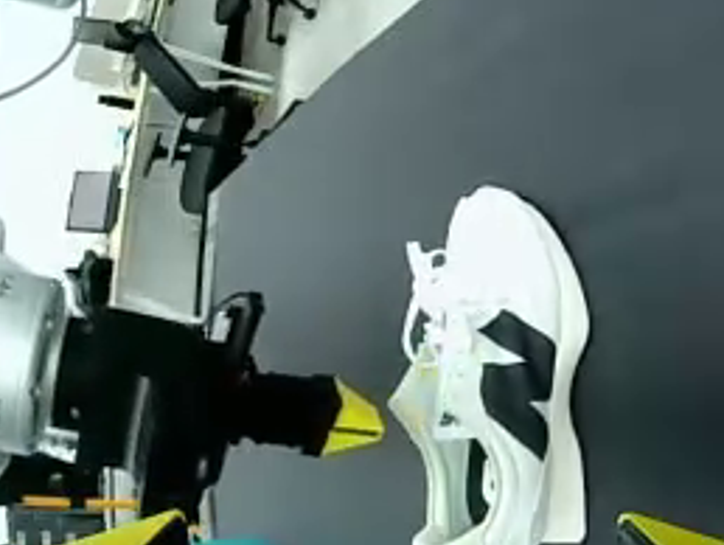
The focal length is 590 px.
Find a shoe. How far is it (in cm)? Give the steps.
Pixel: (495, 321)
Edge pixels: (405, 378), (571, 380)
Size in the image = √((571 - 405)² + (380 - 378)²) = 166 px
Real size ≈ 12.1 cm
Depth = focal length · real size / size in the image = 590 · 12.1 / 166 = 43.0 cm
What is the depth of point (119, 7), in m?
3.31
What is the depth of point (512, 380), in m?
0.40
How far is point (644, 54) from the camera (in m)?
0.40
